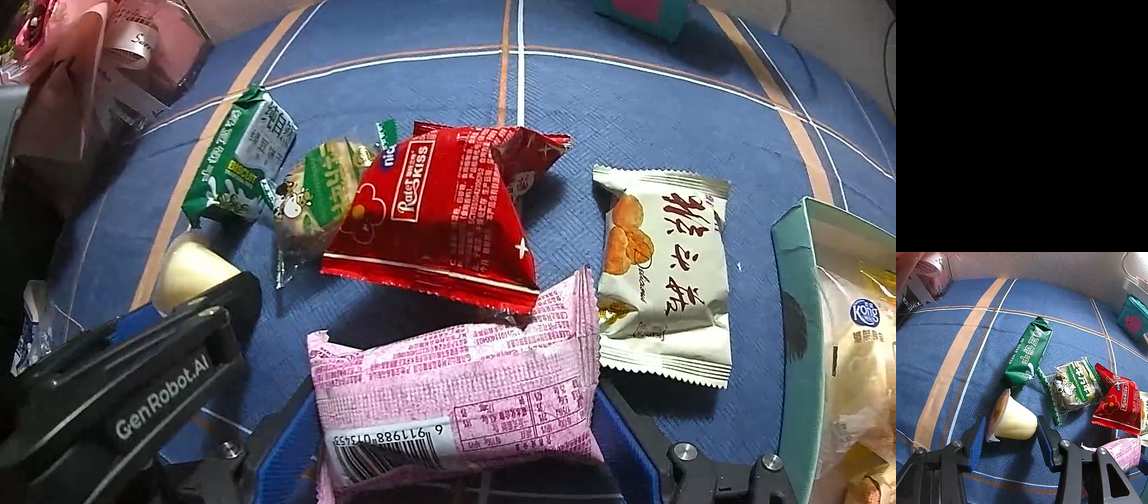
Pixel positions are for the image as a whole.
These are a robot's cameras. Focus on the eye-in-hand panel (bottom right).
How far is the pale yellow plastic pudding cup at [1013, 422] away from the blue checked cloth at [903, 366]? Report lengths in inches. A rough figure will do. Reply in plain English. Answer: The real-world distance between the pale yellow plastic pudding cup at [1013, 422] and the blue checked cloth at [903, 366] is approximately 7 inches.
need width of the long green biscuit packet at [1027, 352]
Report lengths in inches. A rough figure will do. Reply in plain English. Answer: A gripper closing on the long green biscuit packet at [1027, 352] needs an opening of about 1 inch.
Could you check which is nearer to the camera, the pale yellow plastic pudding cup at [1013, 422] or the blue checked cloth at [903, 366]? Reply in plain English. Answer: Depth-wise, of the pale yellow plastic pudding cup at [1013, 422] and the blue checked cloth at [903, 366], the nearer is the pale yellow plastic pudding cup.
